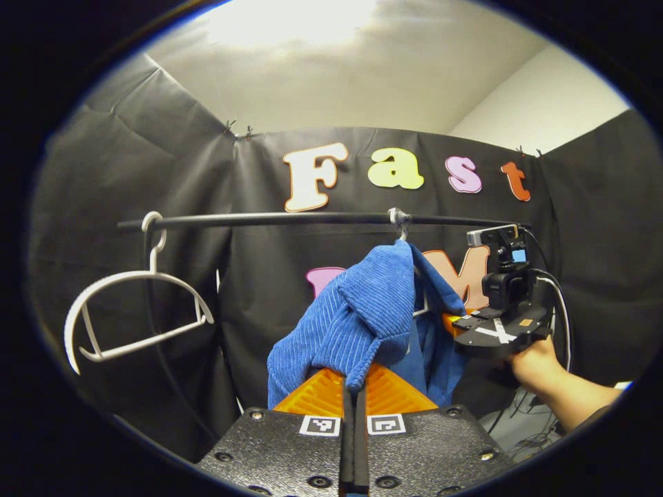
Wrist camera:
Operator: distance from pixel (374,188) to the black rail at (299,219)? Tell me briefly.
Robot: The 3D distance between pixel (374,188) and the black rail at (299,219) comes to 57.9 cm.
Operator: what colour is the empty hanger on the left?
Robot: the empty hanger is white.
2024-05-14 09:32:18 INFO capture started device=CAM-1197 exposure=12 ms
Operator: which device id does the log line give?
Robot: CAM-1197
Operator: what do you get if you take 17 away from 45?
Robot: 28
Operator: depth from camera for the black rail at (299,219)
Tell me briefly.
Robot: From where the picture was taken, the black rail at (299,219) is about 28.9 cm away.
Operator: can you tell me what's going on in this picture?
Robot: a gripper with orange fingers is at a blue corduroy garment hanging from a black rail, while a person's hand holds another device on the right, in front of a black backdrop with colourful letters.
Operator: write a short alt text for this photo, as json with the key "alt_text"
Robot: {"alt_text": "Gripper holding a blue corduroy garment on a hanger in front of a black backdrop with colourful letters"}
